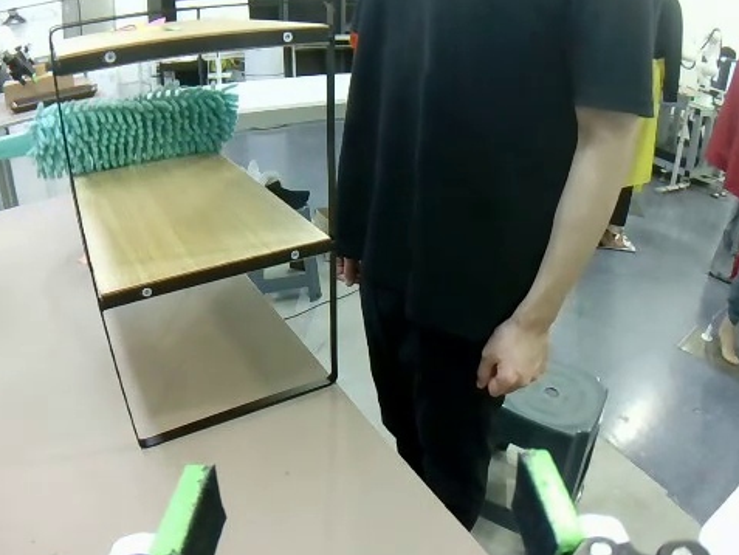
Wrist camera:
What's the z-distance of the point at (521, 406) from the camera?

1191 mm

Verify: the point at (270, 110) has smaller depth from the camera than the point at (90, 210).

no

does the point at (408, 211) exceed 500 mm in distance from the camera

yes

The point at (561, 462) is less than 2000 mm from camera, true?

yes

